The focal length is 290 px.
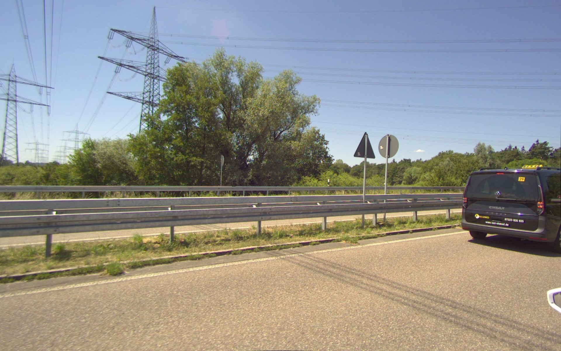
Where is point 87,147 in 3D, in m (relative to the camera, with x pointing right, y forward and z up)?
(-20.62, 30.35, 3.02)

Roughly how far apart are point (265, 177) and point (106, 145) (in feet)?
58.3

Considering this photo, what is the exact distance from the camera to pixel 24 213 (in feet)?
16.5

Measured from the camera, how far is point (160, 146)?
25538 millimetres

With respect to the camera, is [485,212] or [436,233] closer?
[485,212]

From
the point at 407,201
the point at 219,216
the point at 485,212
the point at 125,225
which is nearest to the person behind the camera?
the point at 485,212

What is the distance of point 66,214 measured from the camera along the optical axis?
15.7 ft

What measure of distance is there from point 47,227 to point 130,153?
93.6 feet

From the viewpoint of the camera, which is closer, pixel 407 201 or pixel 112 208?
pixel 112 208

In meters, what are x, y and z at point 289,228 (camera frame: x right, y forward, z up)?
(0.20, 7.83, -1.32)

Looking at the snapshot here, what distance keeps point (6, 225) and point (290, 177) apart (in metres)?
30.5

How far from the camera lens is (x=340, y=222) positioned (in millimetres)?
8854

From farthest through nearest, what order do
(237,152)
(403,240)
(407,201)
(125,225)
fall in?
(237,152), (407,201), (403,240), (125,225)

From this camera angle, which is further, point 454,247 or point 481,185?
point 454,247

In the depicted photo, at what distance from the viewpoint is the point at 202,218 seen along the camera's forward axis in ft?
19.6

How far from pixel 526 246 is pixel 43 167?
135 feet

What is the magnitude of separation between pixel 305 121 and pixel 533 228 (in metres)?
32.2

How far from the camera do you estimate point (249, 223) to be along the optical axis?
778 cm

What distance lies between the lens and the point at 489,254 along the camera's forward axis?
18.9 feet

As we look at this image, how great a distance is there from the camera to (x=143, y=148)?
82.5ft

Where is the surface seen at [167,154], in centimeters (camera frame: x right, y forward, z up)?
(-1103, 2765, 214)

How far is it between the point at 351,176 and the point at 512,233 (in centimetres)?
3716

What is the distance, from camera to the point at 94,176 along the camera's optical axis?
3168 cm
